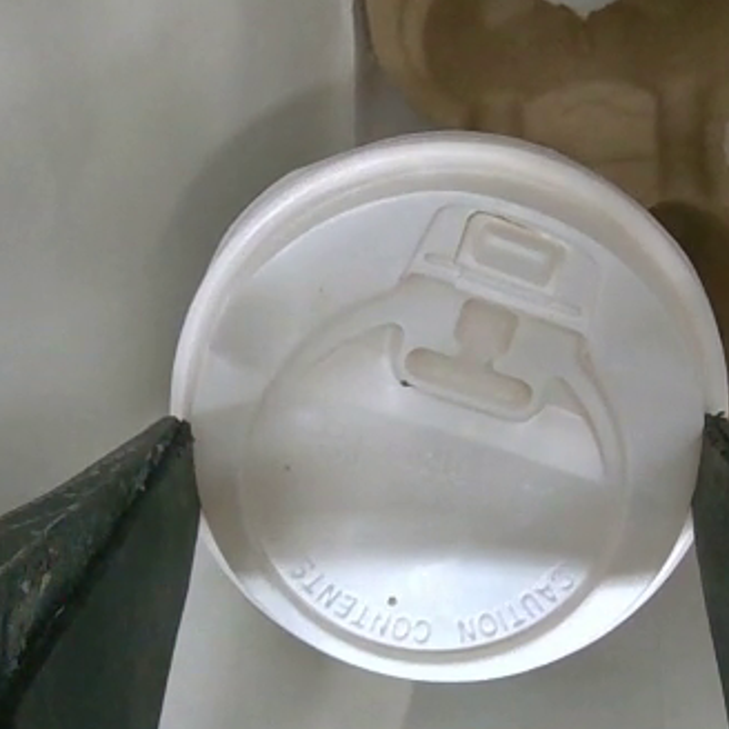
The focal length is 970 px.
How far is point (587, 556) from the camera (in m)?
0.145
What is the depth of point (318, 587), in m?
0.147
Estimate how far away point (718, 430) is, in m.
0.135
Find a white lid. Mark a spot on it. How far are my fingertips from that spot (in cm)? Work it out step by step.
Where the fingertips would meet: pixel (450, 439), depth: about 14.9 cm
White lid: pixel (452, 356), depth: about 13.8 cm
Ahead = object depth - fingertip depth = 13.8 - 14.9 = -1.1 cm
Right of the fingertips: about 0.0 cm
Down from the fingertips: about -1.3 cm
Distance = sqrt(ahead^2 + right^2 + down^2) = sqrt((-1.1)^2 + 0.0^2 + (-1.3)^2) = 1.7 cm
